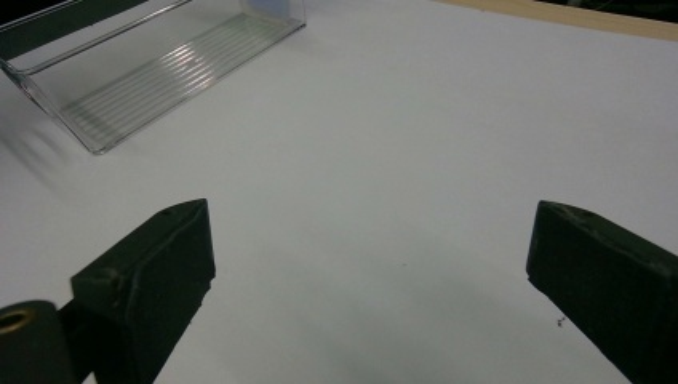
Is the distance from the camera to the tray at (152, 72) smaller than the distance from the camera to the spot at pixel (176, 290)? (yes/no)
no

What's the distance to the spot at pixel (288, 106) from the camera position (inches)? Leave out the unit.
11.3

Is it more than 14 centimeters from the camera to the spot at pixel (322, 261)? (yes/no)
yes

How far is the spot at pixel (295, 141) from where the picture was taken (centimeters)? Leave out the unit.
25.7

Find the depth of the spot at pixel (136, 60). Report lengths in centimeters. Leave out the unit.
36.2

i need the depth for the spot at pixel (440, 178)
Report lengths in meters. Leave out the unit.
0.222

